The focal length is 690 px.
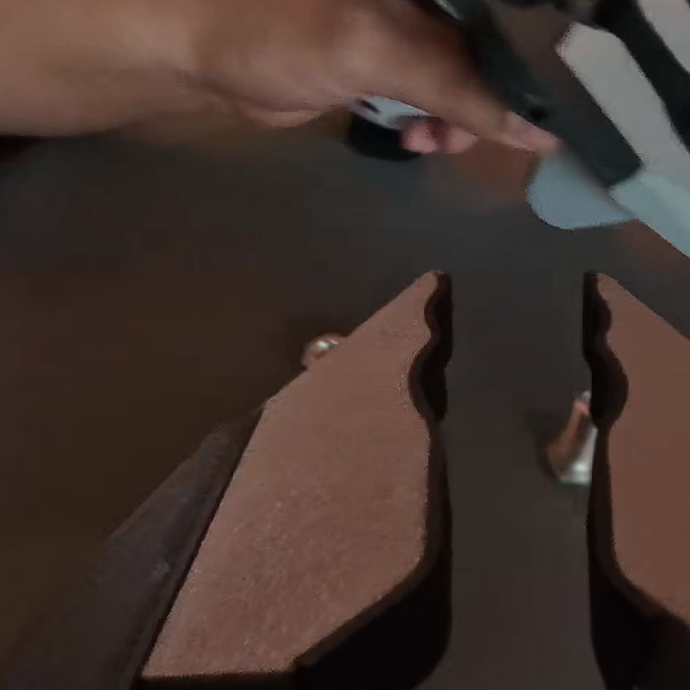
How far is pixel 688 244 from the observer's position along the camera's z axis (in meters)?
0.199

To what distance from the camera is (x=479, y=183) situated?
27.0 cm

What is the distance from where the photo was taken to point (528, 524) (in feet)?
0.639

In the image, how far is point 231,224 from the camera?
27.0 cm

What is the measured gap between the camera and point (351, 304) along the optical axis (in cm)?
24.5

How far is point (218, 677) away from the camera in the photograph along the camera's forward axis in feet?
0.223

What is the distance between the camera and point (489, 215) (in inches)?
10.24
